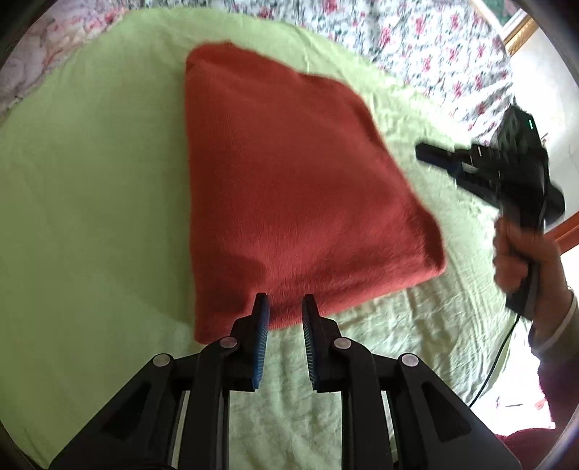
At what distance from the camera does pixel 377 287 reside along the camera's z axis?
16.9 cm

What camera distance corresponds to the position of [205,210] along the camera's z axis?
123mm

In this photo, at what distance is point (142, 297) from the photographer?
11.9cm

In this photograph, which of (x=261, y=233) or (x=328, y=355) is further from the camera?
(x=261, y=233)

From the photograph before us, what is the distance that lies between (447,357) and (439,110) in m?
0.589

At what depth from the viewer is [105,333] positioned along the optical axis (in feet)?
0.325

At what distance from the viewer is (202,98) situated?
144 millimetres

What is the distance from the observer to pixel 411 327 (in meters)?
0.198

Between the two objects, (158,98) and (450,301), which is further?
(450,301)

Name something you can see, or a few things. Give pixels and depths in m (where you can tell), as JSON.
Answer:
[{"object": "folded rust-red cloth", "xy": [290, 188], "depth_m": 0.143}, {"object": "wrinkled light-green sheet", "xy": [89, 172]}]

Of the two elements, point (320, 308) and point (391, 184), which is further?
point (391, 184)

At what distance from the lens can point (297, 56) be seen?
0.888 feet

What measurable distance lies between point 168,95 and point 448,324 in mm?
416

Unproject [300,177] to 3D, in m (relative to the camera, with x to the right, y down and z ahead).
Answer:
(0.010, -0.044, 0.149)

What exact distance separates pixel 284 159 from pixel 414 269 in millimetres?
152

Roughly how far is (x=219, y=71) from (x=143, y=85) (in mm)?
96

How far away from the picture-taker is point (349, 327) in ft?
0.553

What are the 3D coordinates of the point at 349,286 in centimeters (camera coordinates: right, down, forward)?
(4.7, 3.3, 15.8)
